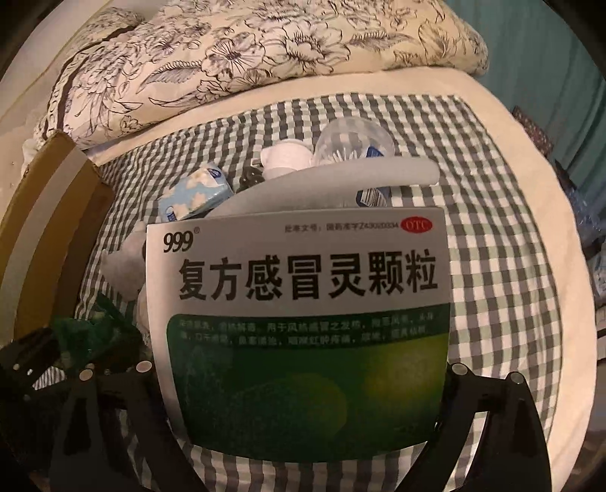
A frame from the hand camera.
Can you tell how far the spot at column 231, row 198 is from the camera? 0.137 meters.
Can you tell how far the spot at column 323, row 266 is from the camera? 0.067 meters.
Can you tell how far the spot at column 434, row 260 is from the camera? 0.066 meters.
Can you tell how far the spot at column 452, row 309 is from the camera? 0.136 meters.
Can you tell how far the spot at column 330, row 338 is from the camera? 0.064 meters.
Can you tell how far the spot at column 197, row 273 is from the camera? 0.068 meters.
